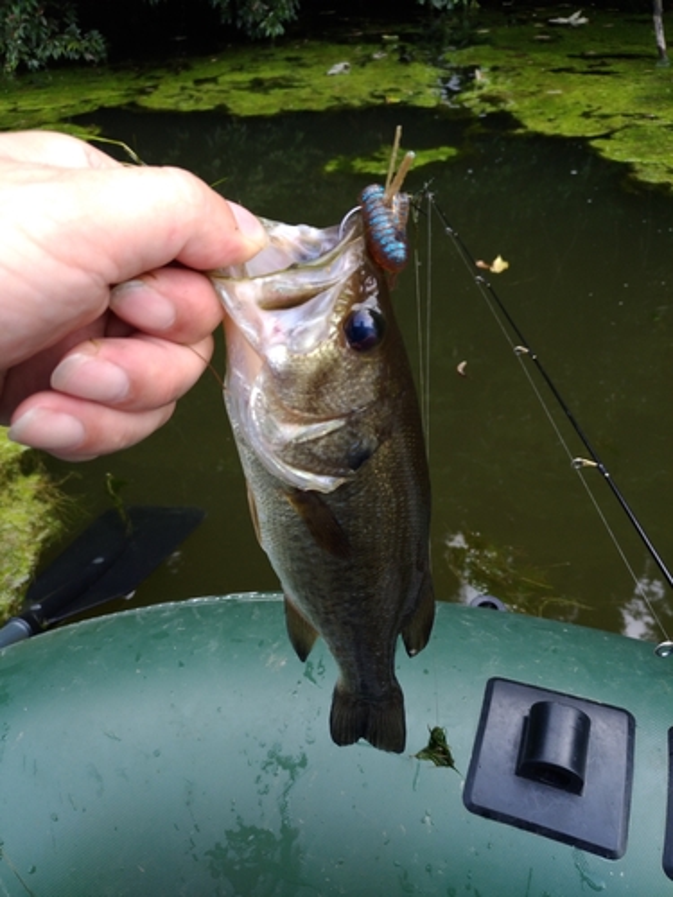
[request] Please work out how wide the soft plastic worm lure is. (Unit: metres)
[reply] 0.016 m
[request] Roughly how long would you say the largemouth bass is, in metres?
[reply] 0.216 m
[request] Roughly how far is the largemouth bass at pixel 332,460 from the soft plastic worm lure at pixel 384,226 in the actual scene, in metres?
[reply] 0.097 m
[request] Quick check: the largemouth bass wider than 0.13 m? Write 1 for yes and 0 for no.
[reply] 0
